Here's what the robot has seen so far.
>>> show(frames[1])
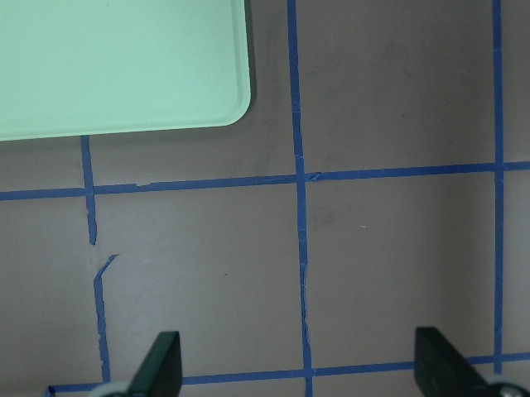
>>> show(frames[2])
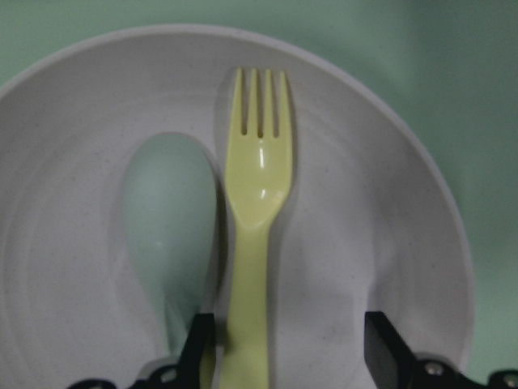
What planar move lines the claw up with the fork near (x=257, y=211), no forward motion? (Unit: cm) 1.3 centimeters left; 5.3 centimeters up
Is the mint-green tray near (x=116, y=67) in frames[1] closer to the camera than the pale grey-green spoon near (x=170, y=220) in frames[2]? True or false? False
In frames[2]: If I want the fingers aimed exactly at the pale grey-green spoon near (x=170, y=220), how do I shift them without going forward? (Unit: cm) 4.5 centimeters left; 5.1 centimeters up
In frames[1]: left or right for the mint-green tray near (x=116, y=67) Left
